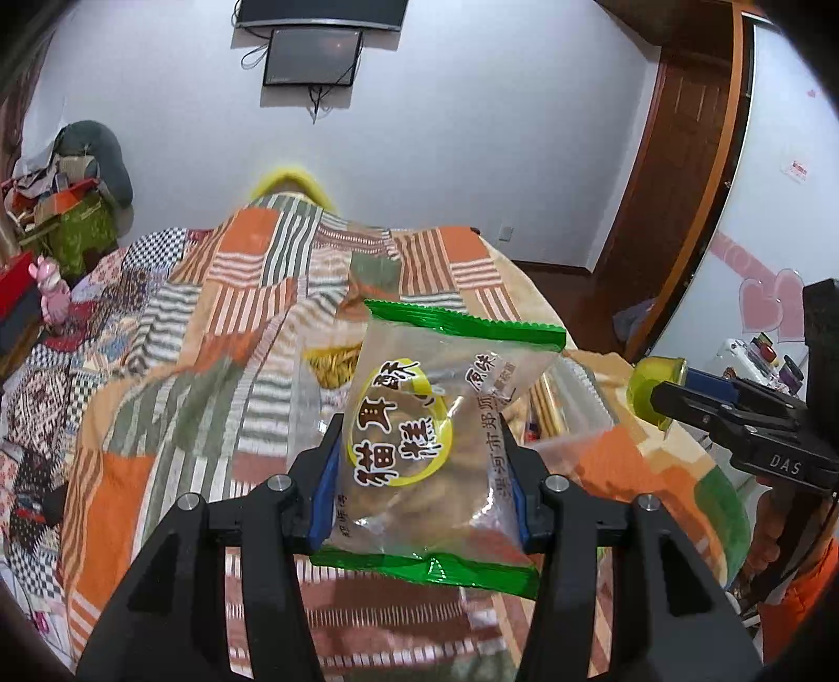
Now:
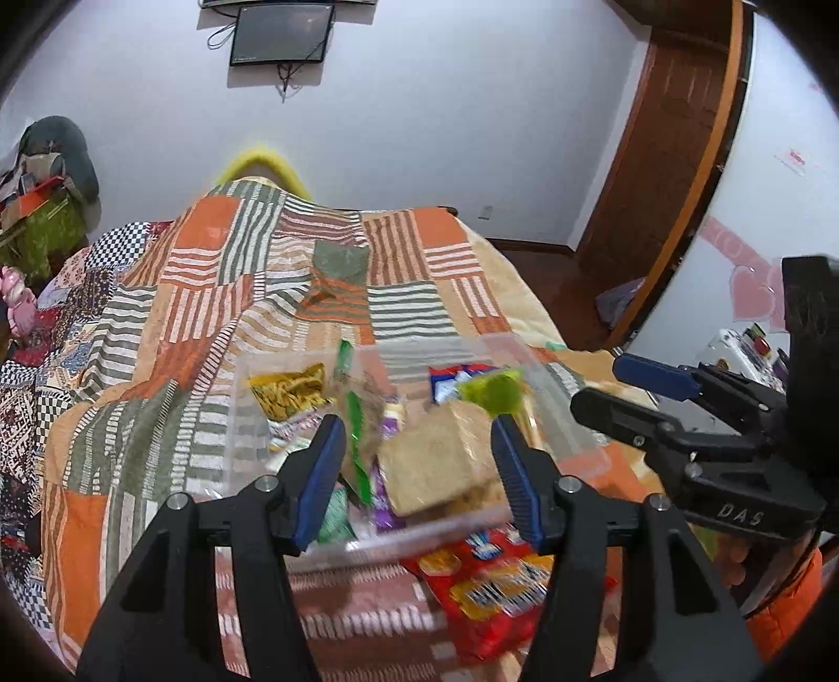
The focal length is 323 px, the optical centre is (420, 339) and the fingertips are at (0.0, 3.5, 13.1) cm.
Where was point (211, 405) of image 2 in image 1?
[263, 381]
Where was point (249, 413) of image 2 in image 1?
[299, 387]
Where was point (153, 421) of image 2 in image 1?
[208, 390]
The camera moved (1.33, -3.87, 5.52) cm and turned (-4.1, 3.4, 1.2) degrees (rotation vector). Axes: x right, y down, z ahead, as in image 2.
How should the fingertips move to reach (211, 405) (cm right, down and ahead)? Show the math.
Match in image 1: (263, 381)
Lens distortion: too large to triangulate
Depth ≈ 26.9 cm
Right of the camera ≈ -20.9 cm
Down from the camera ≈ 6.6 cm
Offset = (right, down, depth) - fingertips = (-20.9, 6.6, 26.9) - (0.0, 3.5, 13.1) = (-20.9, 3.1, 13.8) cm
If I closed now, would that point be between the fingertips? no
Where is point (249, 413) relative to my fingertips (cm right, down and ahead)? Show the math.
Match in image 1: (299, 387)
Lens distortion: too large to triangulate
Depth ≈ 22.0 cm
Right of the camera ≈ -13.2 cm
Down from the camera ≈ 5.7 cm
Offset = (right, down, depth) - fingertips = (-13.2, 5.7, 22.0) - (0.0, 3.5, 13.1) = (-13.2, 2.2, 8.9) cm
If I closed now, would that point be between the fingertips? no
